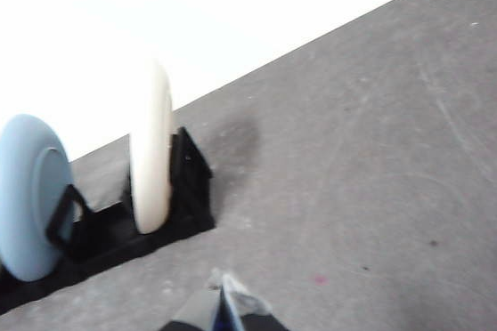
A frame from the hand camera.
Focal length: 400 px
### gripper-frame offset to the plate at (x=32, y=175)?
left by 19.8 centimetres, down by 5.0 centimetres, forward by 29.0 centimetres

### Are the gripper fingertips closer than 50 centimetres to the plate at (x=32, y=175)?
yes

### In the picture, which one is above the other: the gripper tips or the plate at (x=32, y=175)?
the plate at (x=32, y=175)

